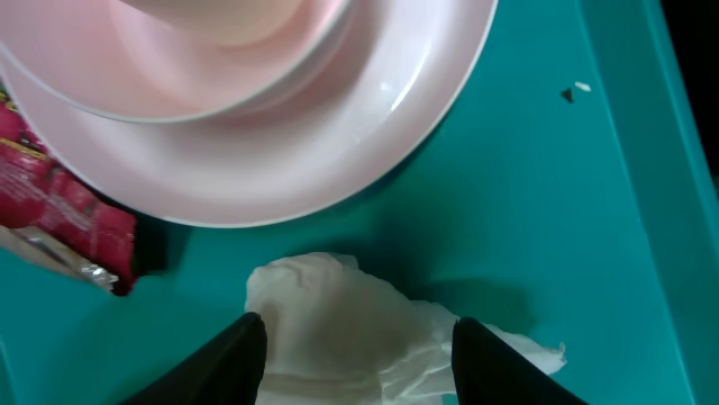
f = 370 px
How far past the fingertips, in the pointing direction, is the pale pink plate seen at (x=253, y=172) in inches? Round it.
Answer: 2 in
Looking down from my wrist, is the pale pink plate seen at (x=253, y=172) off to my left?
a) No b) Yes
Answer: b)
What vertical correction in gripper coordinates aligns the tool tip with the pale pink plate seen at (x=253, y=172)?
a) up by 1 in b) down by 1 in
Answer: a)
